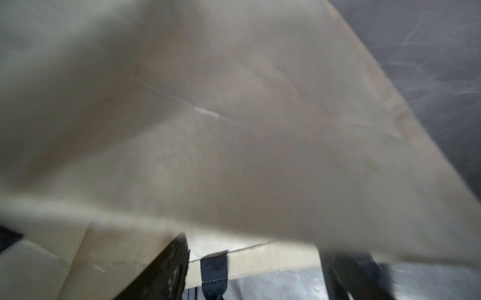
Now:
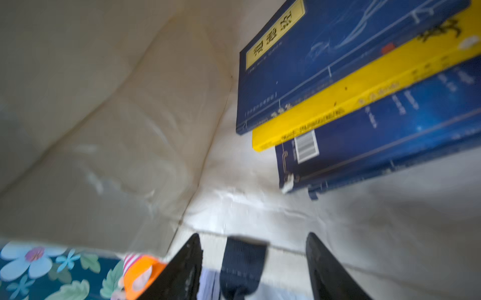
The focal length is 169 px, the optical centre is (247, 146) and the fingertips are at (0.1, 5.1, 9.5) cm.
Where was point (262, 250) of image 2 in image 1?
[224, 257]
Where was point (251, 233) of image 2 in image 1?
[215, 249]
